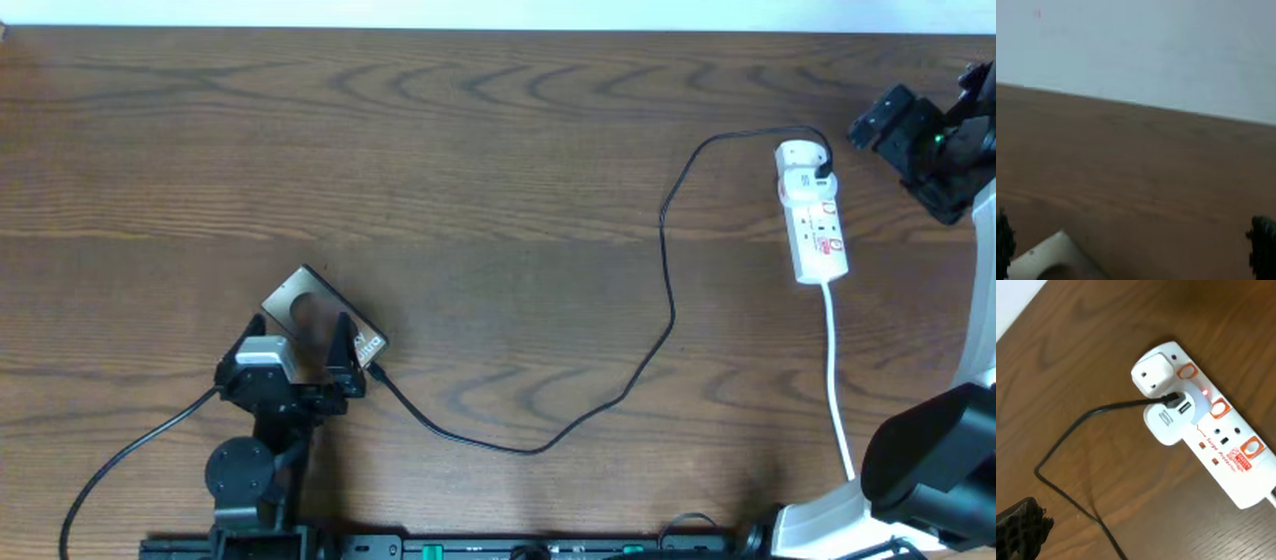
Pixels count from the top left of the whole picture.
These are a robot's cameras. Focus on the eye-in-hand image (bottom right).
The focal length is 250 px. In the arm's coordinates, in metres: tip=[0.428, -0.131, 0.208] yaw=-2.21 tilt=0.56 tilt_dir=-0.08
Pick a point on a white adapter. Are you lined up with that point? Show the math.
White adapter: pixel (1162, 421)
Going straight down, the gripper lands at: (1215, 457)
Gap right in the picture ≈ -0.050 m
Gap up in the picture ≈ 0.039 m
Picture right, in the arm's axes = (cos(yaw), sin(yaw)) = (cos(-2.21), sin(-2.21)) = (-0.597, -0.803)
Picture up, in the arm's axes = (-sin(yaw), cos(yaw)) = (0.803, -0.597)
Move = gap right × picture right + gap up × picture up = -0.050 × (-0.597, -0.803) + 0.039 × (0.803, -0.597) = (0.061, 0.017) m
Goal = tip + move = (0.428, -0.131) + (0.061, 0.017) = (0.489, -0.114) m
Length of the move = √(0.061² + 0.017²) = 0.063 m
Lined up (within 0.02 m)? 0.063 ≥ 0.02, so no
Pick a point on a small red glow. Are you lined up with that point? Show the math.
Small red glow: pixel (1205, 393)
Going straight down, the gripper lands at: (1215, 457)
Gap right in the picture ≈ -0.009 m
Gap up in the picture ≈ 0.071 m
Picture right, in the arm's axes = (cos(yaw), sin(yaw)) = (cos(-2.21), sin(-2.21)) = (-0.597, -0.803)
Picture up, in the arm's axes = (-sin(yaw), cos(yaw)) = (0.803, -0.597)
Move = gap right × picture right + gap up × picture up = -0.009 × (-0.597, -0.803) + 0.071 × (0.803, -0.597) = (0.062, -0.035) m
Goal = tip + move = (0.428, -0.131) + (0.062, -0.035) = (0.490, -0.166) m
Length of the move = √(0.062² + (-0.035)²) = 0.071 m
Lined up (within 0.02 m)? 0.071 ≥ 0.02, so no
